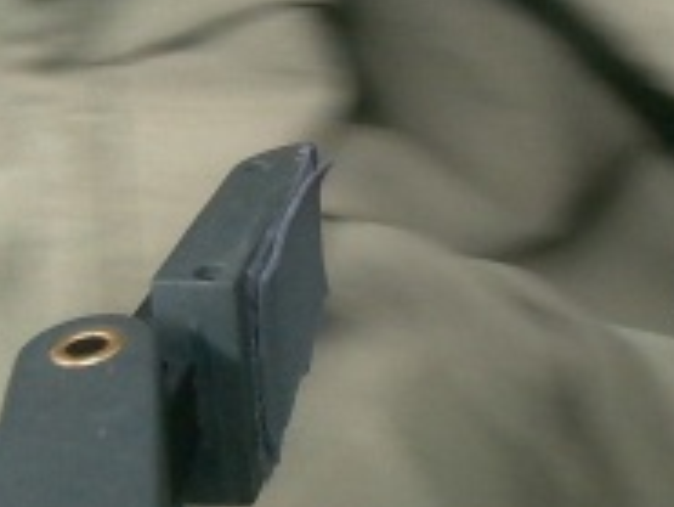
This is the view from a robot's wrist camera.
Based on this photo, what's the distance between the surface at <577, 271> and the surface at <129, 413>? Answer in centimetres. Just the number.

14.1

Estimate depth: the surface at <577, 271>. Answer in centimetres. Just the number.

18.4

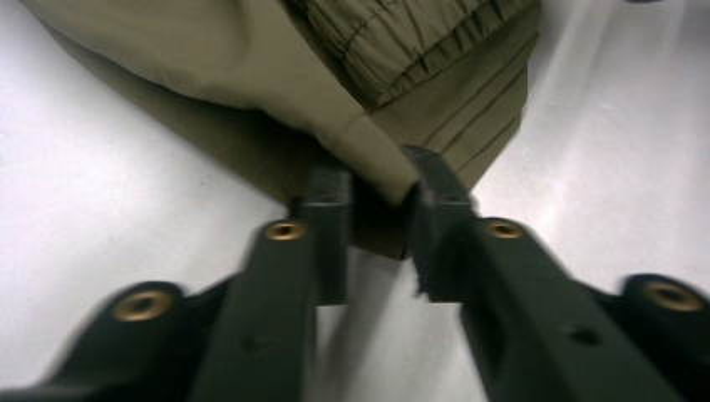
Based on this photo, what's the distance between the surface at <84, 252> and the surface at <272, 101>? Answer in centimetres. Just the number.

6.6

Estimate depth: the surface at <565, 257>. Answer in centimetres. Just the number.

11.6

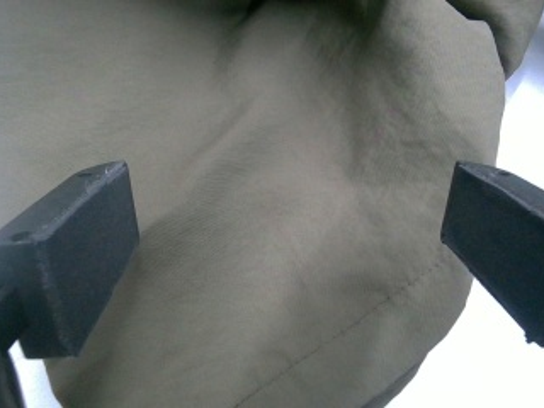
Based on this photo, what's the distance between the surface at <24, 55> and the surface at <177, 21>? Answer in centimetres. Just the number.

6.7

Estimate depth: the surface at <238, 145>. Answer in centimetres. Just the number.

14.9

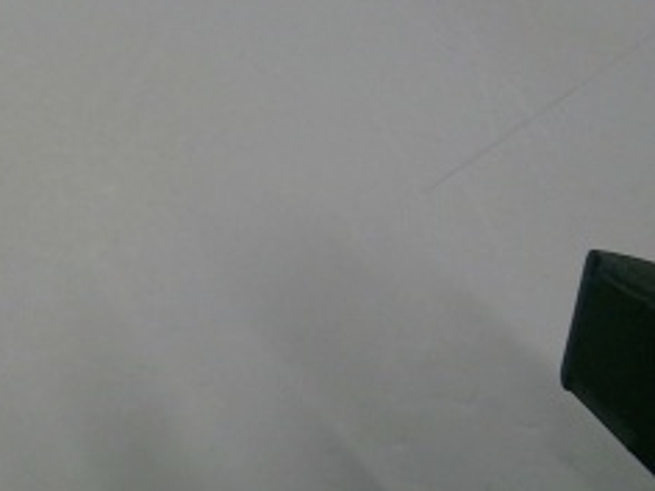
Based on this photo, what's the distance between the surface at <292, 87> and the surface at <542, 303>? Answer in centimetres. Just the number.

11.4

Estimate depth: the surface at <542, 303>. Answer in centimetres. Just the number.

16.9

